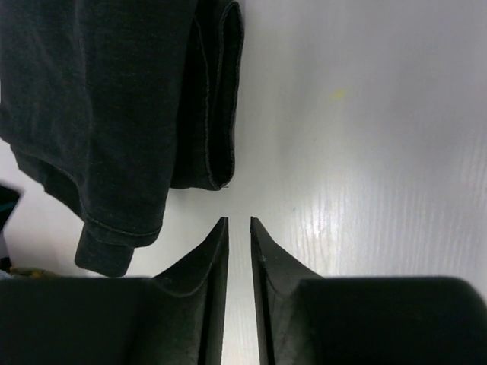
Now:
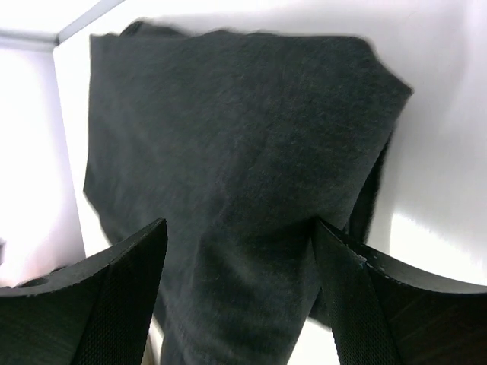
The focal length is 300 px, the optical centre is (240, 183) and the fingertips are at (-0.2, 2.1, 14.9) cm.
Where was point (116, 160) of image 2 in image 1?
[29, 94]
